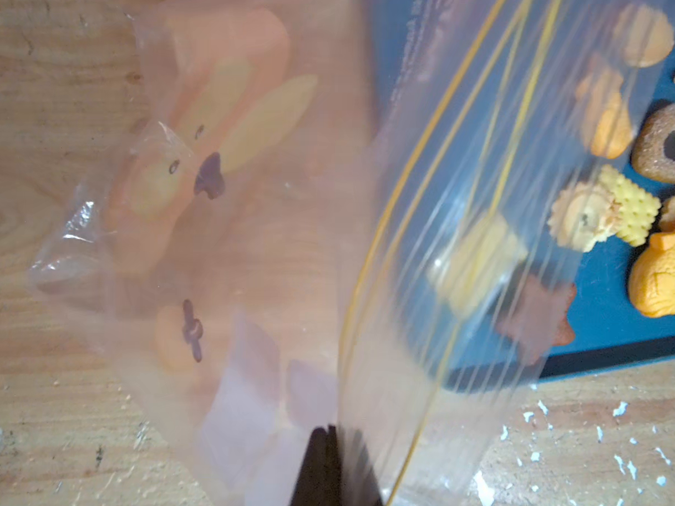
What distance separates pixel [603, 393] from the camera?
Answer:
Pixel [603, 393] has a depth from the camera of 24 centimeters.
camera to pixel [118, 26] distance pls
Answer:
Measured from the camera, pixel [118, 26] is 21 centimeters away.
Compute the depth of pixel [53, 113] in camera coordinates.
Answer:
The camera sees pixel [53, 113] at a depth of 20 centimeters.
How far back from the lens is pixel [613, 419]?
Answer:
Pixel [613, 419] appears at a camera distance of 24 centimeters.
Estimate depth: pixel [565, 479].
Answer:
The z-distance from the camera to pixel [565, 479] is 23 centimeters.
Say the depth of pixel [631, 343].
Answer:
The depth at pixel [631, 343] is 24 centimeters.
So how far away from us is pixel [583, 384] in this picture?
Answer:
Pixel [583, 384] lies at roughly 23 centimeters from the camera.
